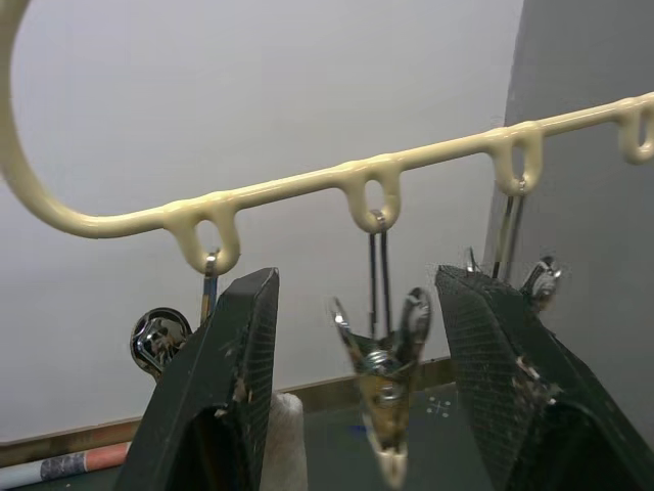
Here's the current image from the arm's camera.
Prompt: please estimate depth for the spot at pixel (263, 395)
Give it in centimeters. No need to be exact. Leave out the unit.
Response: 7

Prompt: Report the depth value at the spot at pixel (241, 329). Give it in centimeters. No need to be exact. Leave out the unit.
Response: 7

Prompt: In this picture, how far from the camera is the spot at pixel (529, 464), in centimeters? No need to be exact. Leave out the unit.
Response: 6

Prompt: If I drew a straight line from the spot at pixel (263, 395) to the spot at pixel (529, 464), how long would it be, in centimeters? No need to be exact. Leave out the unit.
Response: 5

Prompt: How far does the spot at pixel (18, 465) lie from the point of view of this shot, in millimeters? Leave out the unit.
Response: 888

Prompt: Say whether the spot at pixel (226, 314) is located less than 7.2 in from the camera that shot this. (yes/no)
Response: yes

